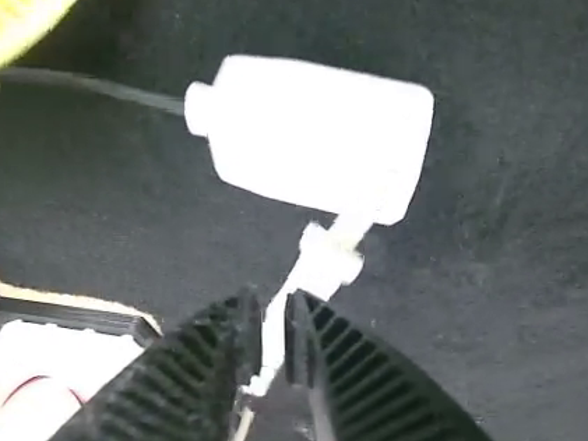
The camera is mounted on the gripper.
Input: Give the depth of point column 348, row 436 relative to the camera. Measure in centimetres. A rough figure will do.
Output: 9 cm
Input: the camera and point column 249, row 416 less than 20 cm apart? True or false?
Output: false
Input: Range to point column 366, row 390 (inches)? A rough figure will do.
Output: 4 in
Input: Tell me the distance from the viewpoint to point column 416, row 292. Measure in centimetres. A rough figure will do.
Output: 19 cm
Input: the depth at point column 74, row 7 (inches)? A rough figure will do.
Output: 6 in
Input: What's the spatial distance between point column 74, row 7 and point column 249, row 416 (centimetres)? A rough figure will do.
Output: 17 cm
